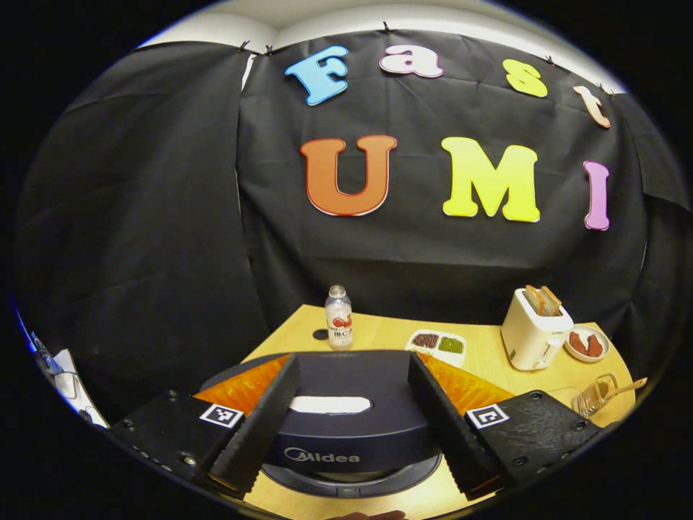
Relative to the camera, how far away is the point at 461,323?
2.421 ft

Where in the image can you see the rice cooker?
(349, 433)

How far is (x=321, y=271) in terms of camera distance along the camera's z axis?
812 millimetres

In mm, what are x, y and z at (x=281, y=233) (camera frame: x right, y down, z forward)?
(-232, -107, 798)

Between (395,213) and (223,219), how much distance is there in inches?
23.75

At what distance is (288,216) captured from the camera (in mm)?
780

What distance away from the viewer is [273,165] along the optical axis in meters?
0.736

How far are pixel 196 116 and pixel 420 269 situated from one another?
1015 mm

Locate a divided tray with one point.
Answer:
(437,344)

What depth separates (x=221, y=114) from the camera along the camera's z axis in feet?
1.959

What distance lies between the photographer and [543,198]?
533 millimetres

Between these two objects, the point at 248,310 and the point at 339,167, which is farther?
the point at 248,310

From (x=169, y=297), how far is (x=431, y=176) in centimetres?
98.0

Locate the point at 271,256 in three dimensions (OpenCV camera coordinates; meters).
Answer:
(-0.287, -0.017, 0.849)

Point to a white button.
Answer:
[331,404]

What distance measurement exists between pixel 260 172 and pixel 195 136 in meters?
0.310

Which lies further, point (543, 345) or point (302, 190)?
point (302, 190)

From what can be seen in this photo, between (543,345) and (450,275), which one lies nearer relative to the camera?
(543,345)

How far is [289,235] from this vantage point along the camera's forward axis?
0.796m

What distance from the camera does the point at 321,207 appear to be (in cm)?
75.6
